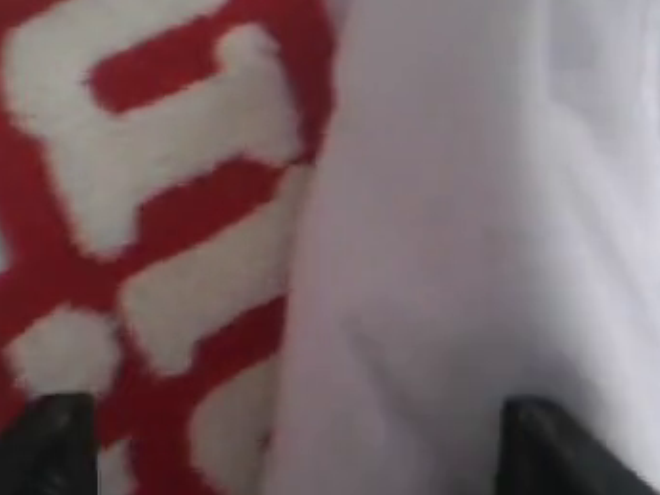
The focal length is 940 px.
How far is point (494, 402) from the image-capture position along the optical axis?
131mm

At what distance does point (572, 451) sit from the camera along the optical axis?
0.10 metres

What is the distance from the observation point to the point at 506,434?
0.12 metres

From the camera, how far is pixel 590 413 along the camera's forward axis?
0.420 feet
